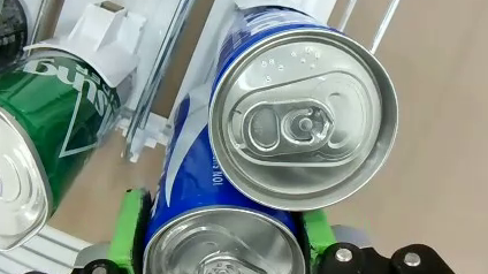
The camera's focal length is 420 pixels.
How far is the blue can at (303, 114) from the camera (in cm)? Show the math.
Real span ≈ 5.2 cm
Opposite edges: (287, 210), (319, 22)
Span in pixels = sqrt((319 - 287)^2 + (210 - 22)^2) = 191 px
Depth = focal length * real span / span in pixels = 420 * 5.2 / 191 = 11.4 cm
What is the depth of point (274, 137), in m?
0.110
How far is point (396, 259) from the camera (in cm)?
9.8
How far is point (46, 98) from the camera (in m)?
0.127
